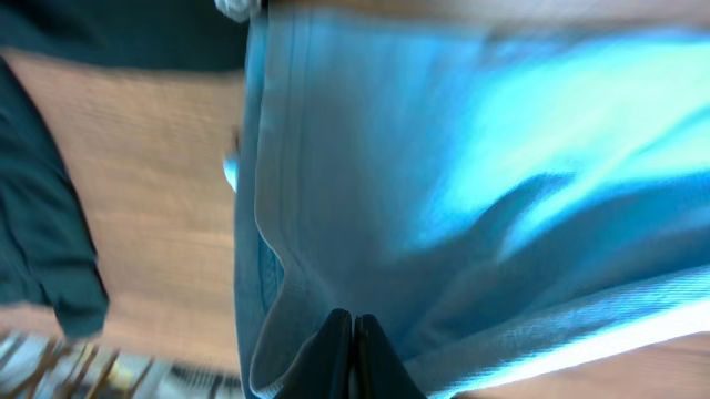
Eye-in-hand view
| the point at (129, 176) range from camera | 22.9 centimetres |
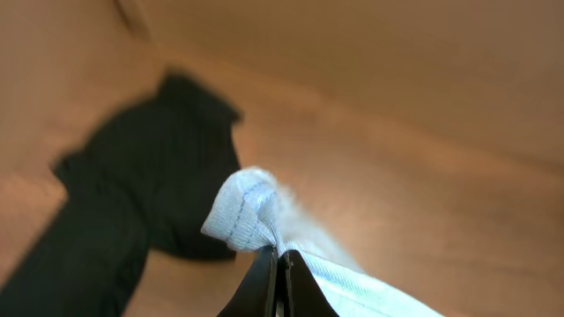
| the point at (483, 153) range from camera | 67.3 centimetres |
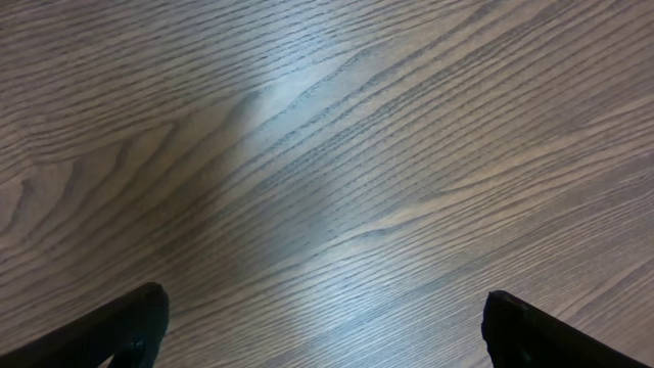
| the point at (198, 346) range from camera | 24.5 centimetres |
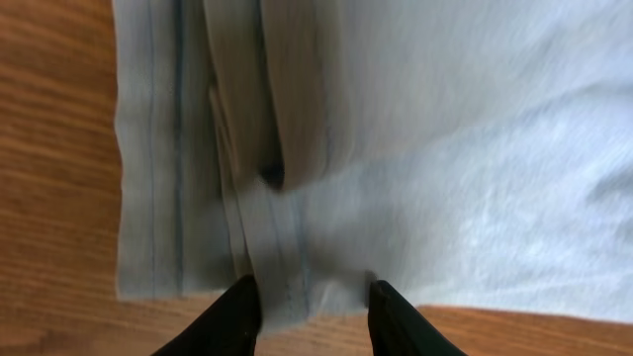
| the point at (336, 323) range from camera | 11.5 centimetres |
